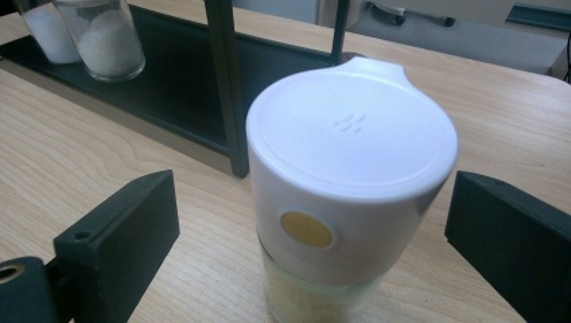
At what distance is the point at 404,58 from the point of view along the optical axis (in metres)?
0.39

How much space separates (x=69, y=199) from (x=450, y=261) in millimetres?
303

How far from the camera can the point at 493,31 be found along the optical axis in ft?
6.62

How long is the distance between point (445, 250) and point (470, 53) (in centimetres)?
203.7

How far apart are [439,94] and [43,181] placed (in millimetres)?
405

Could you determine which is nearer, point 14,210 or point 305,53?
point 14,210

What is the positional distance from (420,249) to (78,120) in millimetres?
352

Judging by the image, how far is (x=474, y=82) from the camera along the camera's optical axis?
0.35m

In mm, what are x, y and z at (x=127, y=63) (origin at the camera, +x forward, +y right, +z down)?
(329, -179, -110)

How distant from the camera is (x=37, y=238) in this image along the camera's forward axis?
21.6 cm

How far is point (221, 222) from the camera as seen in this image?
23.2 cm

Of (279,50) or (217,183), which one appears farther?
(279,50)

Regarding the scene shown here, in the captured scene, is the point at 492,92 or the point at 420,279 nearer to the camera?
the point at 420,279

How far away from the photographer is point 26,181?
254 mm

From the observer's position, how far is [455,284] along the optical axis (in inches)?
7.86

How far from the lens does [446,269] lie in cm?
20.6

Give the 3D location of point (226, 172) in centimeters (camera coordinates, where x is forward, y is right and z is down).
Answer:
(26.1, -5.2, 1.0)

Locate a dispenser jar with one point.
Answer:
[346,175]
